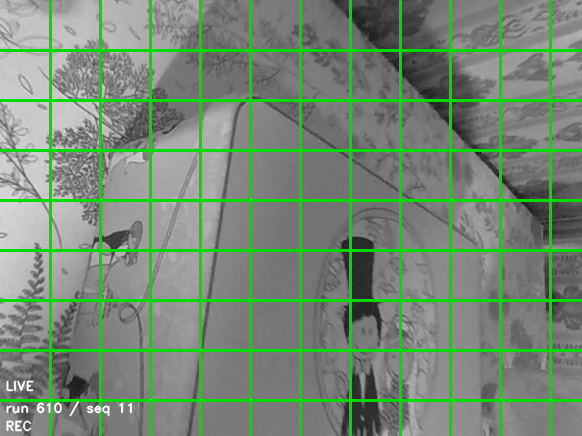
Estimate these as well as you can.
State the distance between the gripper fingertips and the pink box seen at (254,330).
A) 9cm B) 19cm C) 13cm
A
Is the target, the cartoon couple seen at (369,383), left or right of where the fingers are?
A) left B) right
B
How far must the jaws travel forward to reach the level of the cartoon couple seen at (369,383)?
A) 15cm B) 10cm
B
